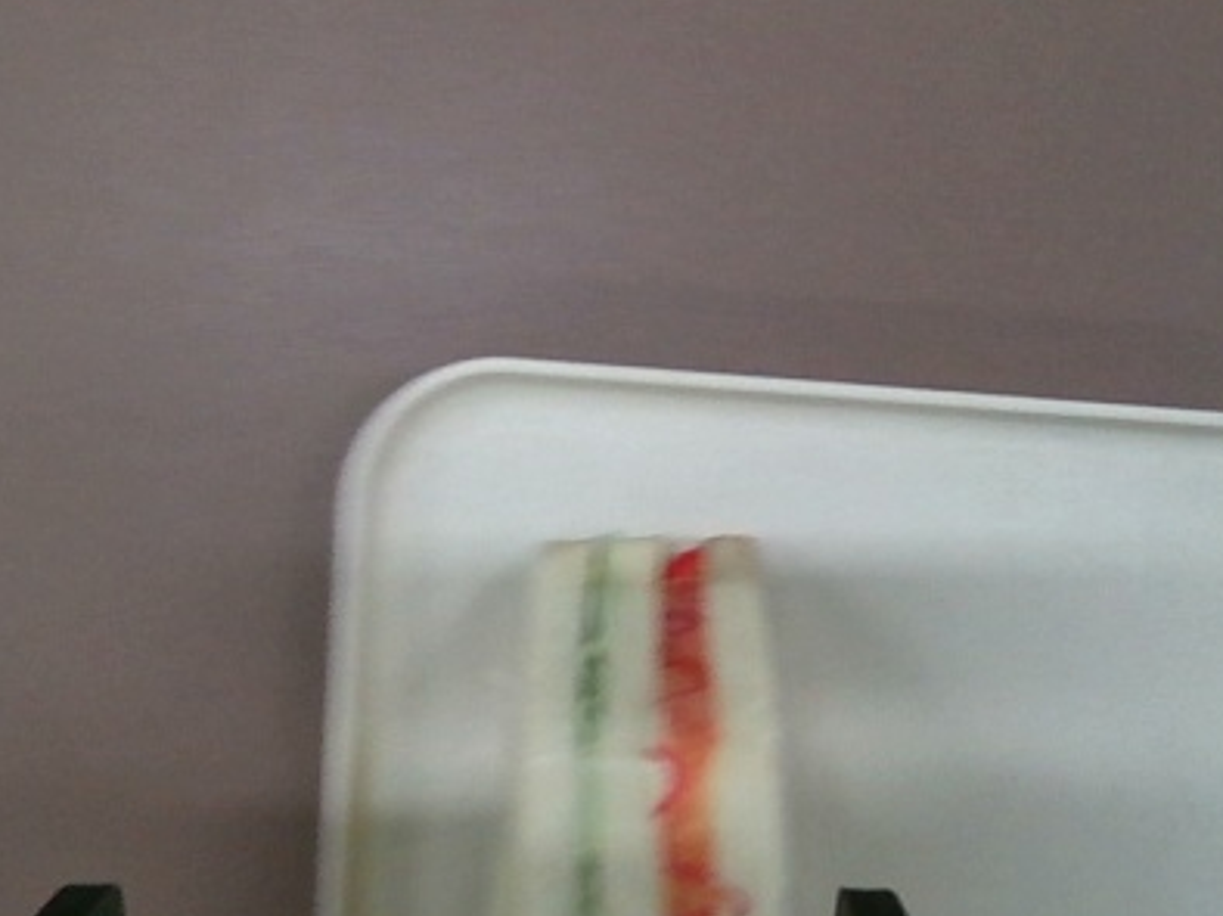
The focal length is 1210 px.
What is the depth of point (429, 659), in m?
0.278
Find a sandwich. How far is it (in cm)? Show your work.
Location: (634, 911)
Edges: (501, 892), (783, 892)
Apparent size = 783 - 501 = 282 px
Real size ≈ 5.0 cm
Distance from the camera = focal length × real size / apparent size = 1210 × 5.0 / 282 = 21.5 cm
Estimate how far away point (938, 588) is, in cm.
27.9
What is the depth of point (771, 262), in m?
0.273
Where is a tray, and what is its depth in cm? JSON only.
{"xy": [1193, 725], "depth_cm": 28.3}
